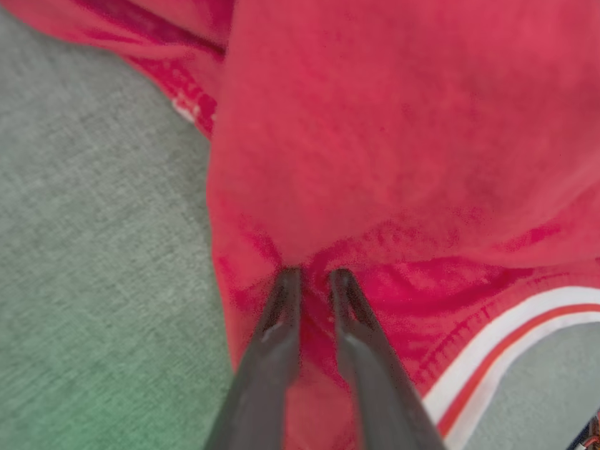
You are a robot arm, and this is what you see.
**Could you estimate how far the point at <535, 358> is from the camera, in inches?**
That's 5.5 in.

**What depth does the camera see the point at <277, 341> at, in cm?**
Close to 7.2 cm.

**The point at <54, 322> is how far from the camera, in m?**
Roughly 0.083 m from the viewpoint.

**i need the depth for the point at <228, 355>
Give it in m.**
Approximately 0.095 m.

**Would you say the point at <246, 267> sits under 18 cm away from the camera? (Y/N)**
Y

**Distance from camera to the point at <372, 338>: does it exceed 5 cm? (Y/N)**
Y

